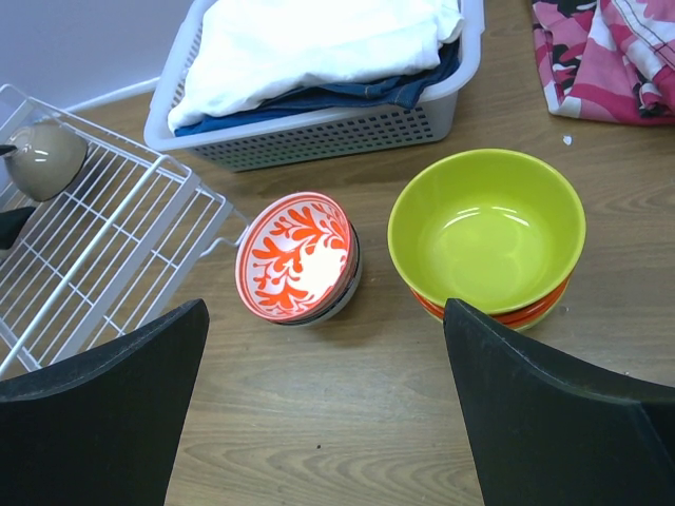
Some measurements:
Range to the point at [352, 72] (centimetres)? approx. 34 cm
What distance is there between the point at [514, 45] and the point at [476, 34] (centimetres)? approx. 15 cm
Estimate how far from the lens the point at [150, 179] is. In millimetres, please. approx. 579 mm
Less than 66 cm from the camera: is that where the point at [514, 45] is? yes
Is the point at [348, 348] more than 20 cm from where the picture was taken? yes
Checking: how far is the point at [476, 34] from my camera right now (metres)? approx. 0.33 m
